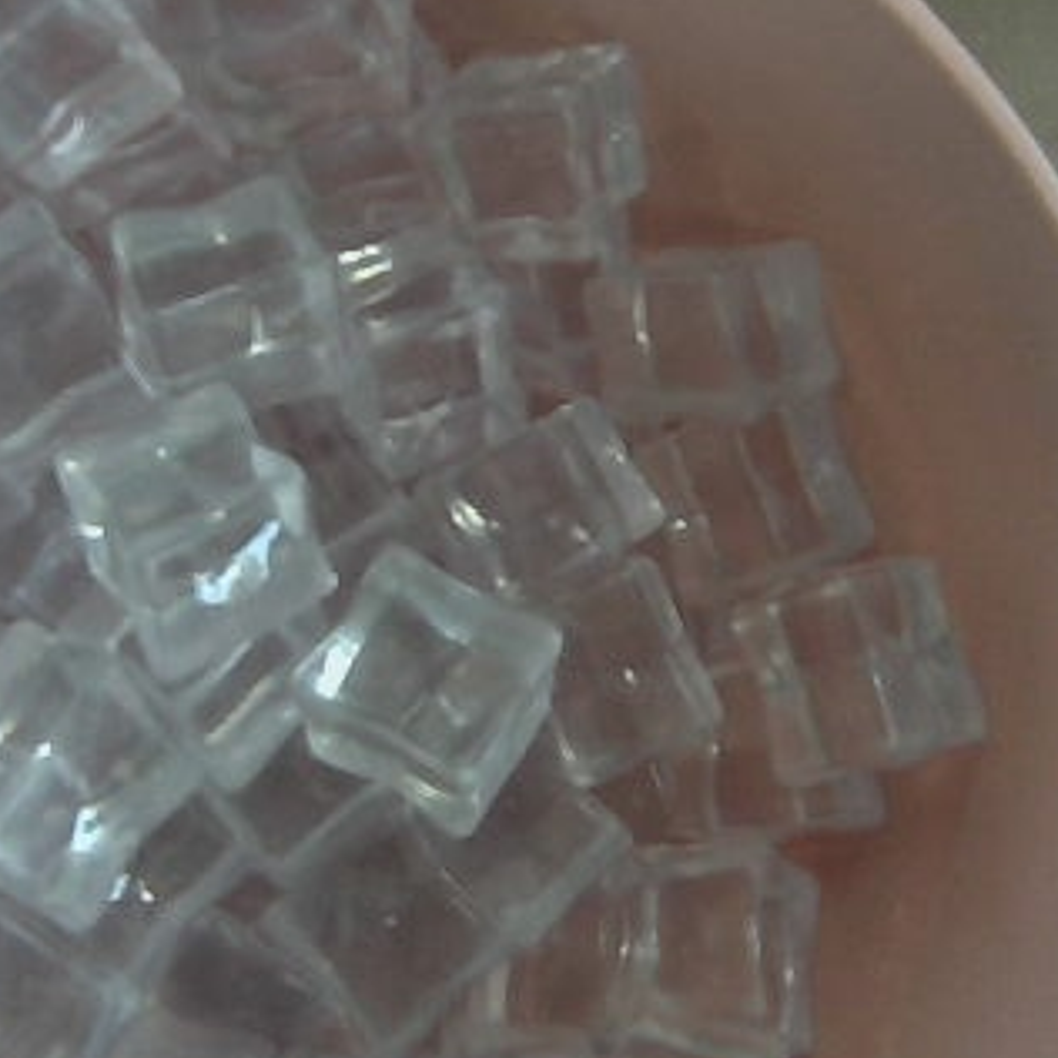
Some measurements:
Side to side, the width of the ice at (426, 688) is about 3 cm.
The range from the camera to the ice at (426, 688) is 18 cm.
